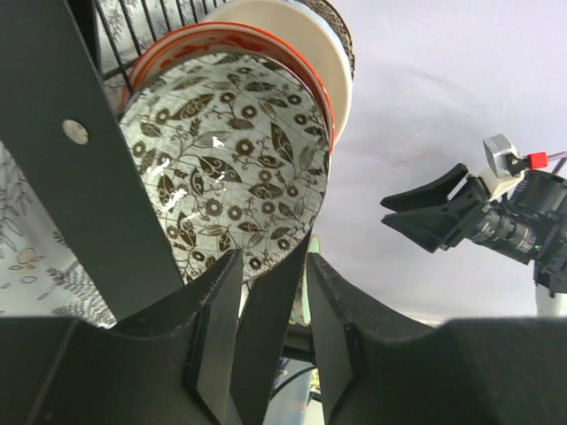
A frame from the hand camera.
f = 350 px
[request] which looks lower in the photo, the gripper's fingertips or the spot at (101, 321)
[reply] the spot at (101, 321)
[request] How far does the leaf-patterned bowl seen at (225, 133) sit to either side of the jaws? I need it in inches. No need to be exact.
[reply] left by 1 in
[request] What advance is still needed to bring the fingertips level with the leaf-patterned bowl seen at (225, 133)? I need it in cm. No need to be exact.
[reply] ~8 cm
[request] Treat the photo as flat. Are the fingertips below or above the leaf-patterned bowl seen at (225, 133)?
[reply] below
